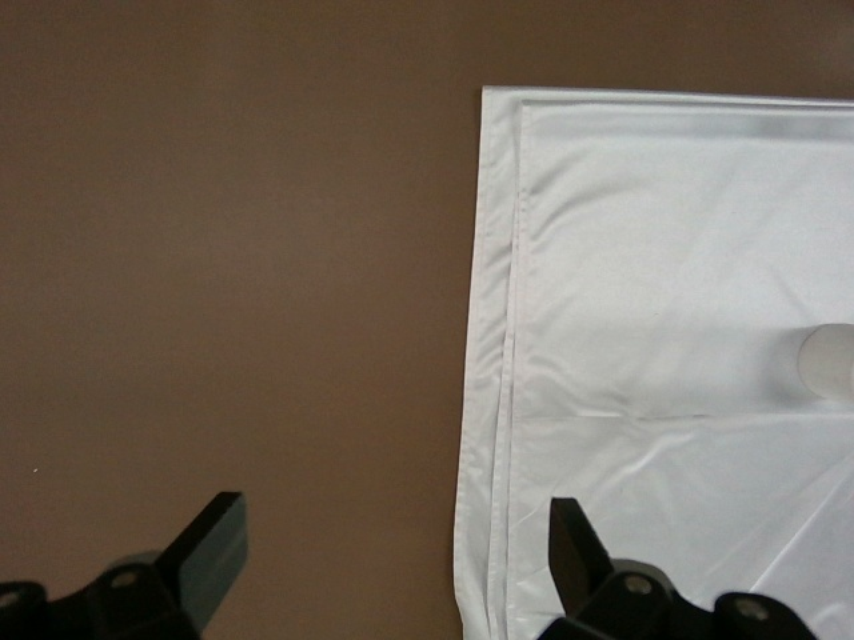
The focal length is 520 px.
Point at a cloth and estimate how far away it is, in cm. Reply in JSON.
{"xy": [665, 236], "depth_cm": 57.8}
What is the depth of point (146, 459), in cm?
61.3
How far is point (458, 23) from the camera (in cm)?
55.9
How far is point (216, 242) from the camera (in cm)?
58.7
